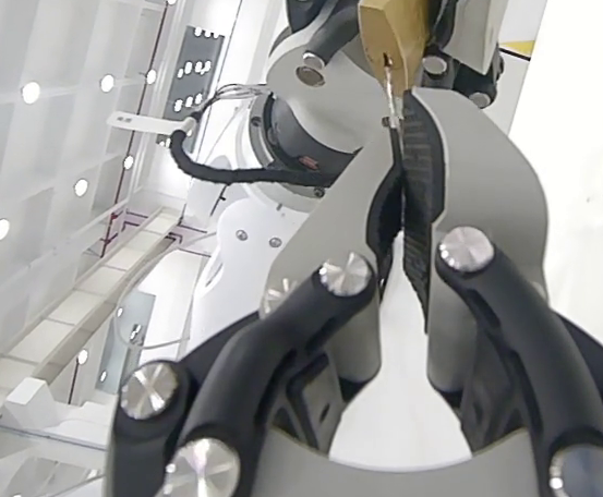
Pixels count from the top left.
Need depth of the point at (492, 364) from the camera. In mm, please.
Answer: Roughly 80 mm from the viewpoint.
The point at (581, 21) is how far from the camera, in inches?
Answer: It's roughly 17 in from the lens.
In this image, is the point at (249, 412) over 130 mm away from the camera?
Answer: no
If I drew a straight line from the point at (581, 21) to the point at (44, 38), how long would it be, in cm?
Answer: My estimate is 567 cm.
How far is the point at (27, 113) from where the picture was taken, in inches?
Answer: Roughly 206 in.
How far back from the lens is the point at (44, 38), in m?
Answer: I'd say 5.04 m.
